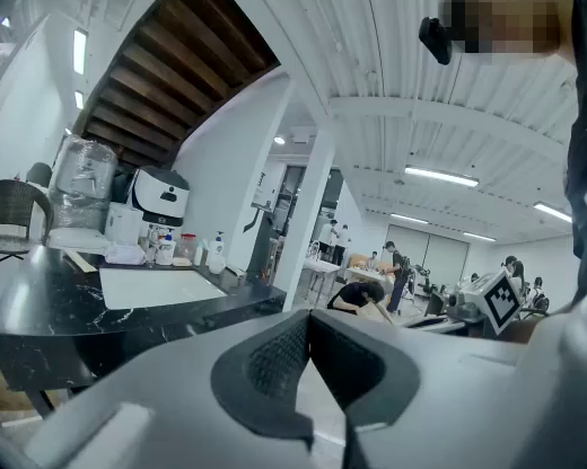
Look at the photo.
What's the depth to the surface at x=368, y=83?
1.381 m
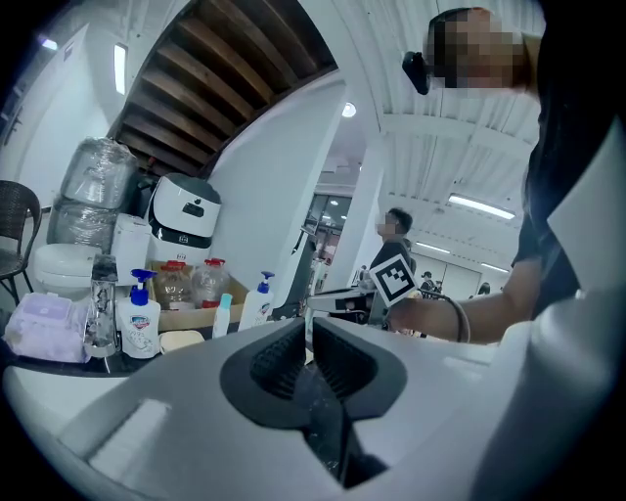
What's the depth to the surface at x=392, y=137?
1.548 m
